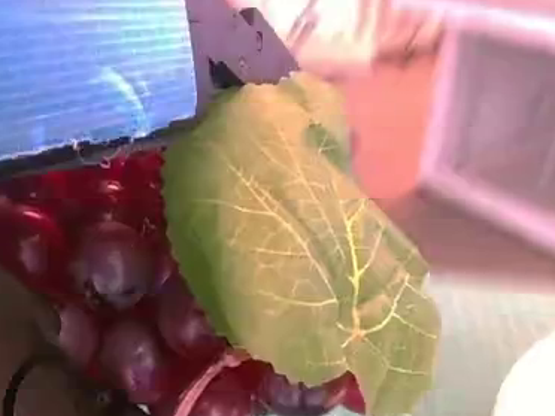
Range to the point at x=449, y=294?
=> 13.6 in
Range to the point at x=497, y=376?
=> 11.4 in
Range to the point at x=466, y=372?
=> 11.4 in
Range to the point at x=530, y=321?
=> 12.9 in
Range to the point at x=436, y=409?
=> 10.5 in
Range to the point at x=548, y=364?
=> 8.3 in
